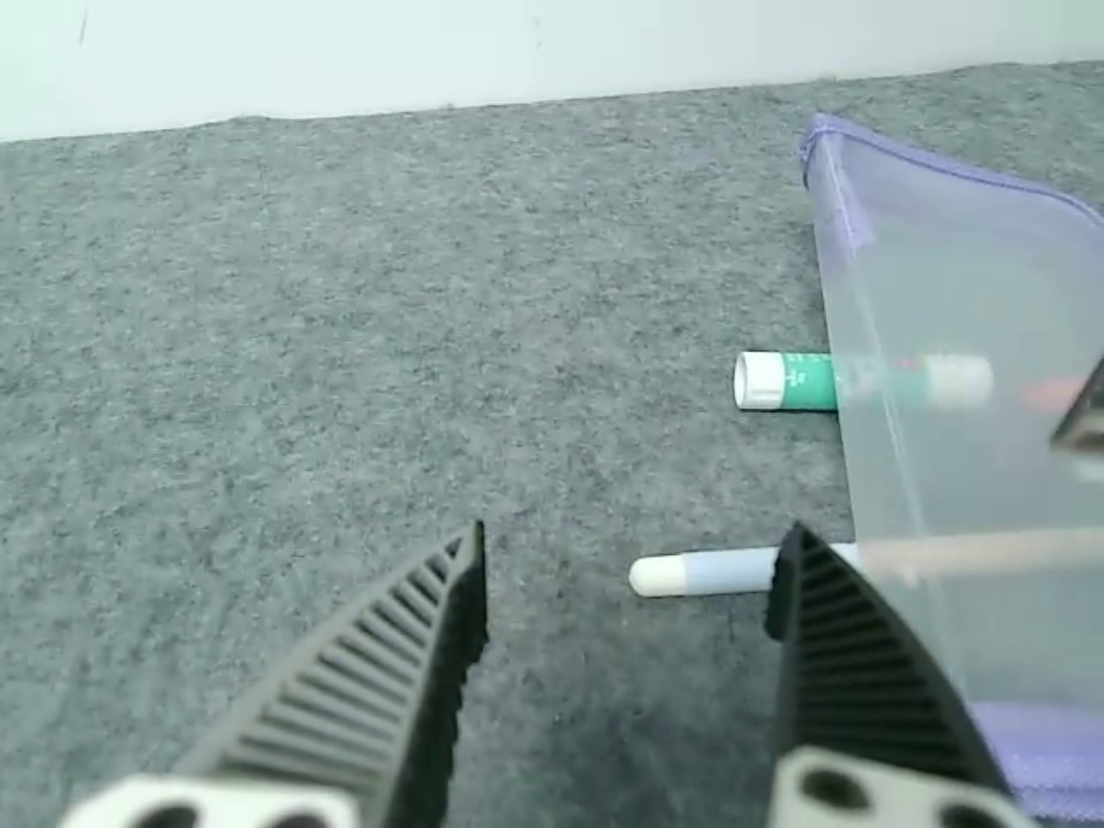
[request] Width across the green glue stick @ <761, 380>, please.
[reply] 2 cm
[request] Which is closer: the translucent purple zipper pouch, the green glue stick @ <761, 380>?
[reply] the green glue stick
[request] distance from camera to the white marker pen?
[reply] 22 cm
